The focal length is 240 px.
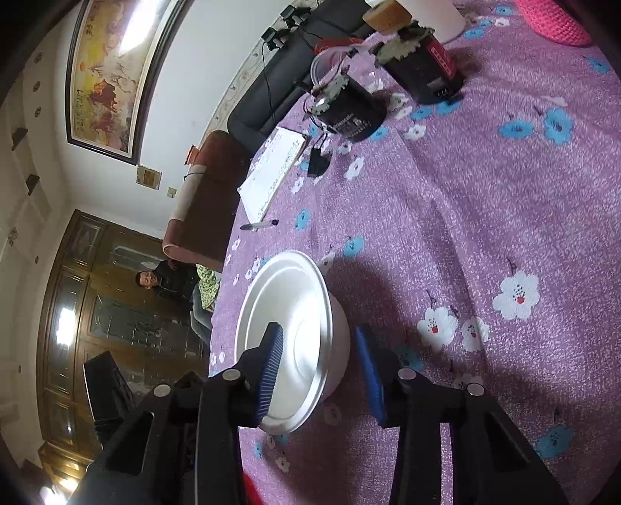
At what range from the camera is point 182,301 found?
237.8 cm

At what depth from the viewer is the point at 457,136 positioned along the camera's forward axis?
0.12 meters

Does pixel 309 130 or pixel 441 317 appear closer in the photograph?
pixel 441 317

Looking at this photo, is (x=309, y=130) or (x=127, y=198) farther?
(x=127, y=198)

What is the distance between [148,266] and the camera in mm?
2629

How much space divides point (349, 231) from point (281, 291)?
0.245 feet

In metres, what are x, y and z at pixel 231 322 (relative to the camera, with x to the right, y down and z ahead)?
(-0.131, 0.084, 0.344)

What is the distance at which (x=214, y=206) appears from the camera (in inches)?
51.25

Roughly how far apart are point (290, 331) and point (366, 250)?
10.1 cm

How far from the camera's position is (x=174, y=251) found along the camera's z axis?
1154 mm

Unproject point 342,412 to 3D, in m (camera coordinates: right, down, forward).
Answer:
(0.018, 0.100, 0.143)

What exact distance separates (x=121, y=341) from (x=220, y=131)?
2622 mm

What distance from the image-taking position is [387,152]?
0.582 ft

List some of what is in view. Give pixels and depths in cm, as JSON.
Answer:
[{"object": "purple desk", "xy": [485, 218], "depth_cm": 10.2}]

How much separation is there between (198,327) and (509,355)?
261.6 cm

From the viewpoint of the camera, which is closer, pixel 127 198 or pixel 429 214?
pixel 429 214

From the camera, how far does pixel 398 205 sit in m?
0.15

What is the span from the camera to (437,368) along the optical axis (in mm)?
102
